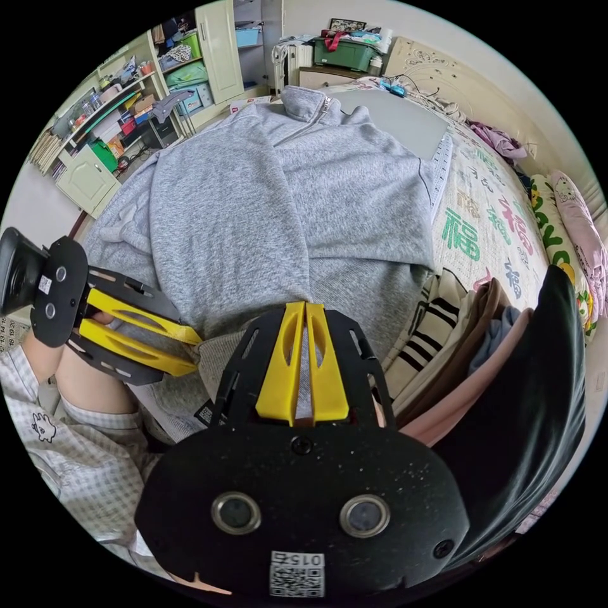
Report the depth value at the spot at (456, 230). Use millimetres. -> It's 251 millimetres away.
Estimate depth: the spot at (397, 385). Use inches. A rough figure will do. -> Depth: 7 inches.
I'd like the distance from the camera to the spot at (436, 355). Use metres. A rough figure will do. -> About 0.18 metres.
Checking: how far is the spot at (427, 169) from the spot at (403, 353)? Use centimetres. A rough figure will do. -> Straight line: 40 centimetres.
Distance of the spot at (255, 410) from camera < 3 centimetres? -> No.
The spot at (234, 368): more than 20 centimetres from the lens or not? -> No.
